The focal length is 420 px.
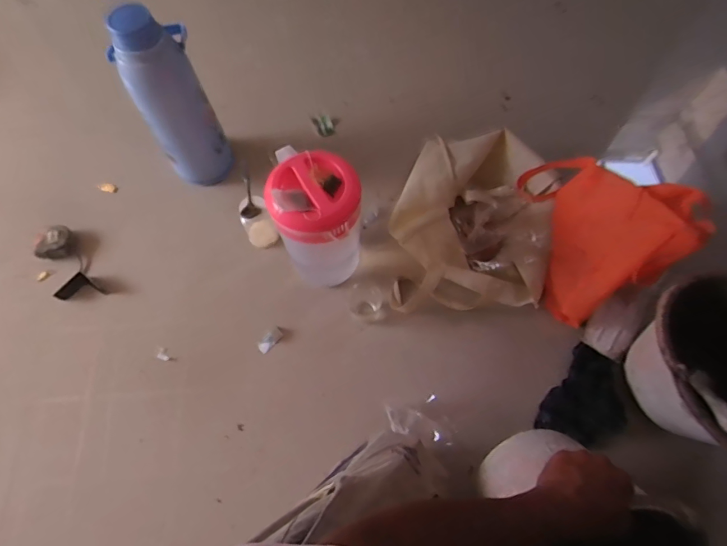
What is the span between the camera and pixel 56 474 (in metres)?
0.755

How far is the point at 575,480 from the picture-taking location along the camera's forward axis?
444mm

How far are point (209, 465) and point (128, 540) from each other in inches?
6.87

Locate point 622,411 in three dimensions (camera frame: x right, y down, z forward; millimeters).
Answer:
(469, 250, 763)

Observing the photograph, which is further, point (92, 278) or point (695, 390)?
point (92, 278)

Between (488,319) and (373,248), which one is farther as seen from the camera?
(373,248)

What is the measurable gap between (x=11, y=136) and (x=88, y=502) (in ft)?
3.423

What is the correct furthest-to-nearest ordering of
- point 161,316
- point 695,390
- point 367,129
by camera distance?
point 367,129, point 161,316, point 695,390

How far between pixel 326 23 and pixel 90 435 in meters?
1.112

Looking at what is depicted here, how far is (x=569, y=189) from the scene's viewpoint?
82.3 centimetres

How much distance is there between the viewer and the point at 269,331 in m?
0.854

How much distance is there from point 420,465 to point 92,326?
0.708 m

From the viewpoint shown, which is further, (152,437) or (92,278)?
(92,278)

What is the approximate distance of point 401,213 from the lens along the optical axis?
2.911 feet

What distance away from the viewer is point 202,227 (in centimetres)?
96.5

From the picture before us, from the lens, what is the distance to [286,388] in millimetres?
812

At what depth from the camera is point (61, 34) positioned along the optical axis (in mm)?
1435

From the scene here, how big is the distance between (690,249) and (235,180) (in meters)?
0.942

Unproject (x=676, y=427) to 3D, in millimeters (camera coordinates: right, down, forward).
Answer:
(518, 256, 698)

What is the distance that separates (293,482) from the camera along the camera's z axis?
756mm

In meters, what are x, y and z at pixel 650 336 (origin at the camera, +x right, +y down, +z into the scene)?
(0.473, 0.105, 0.695)

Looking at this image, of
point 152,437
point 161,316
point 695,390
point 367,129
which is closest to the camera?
point 695,390

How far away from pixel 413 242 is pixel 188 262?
19.13 inches
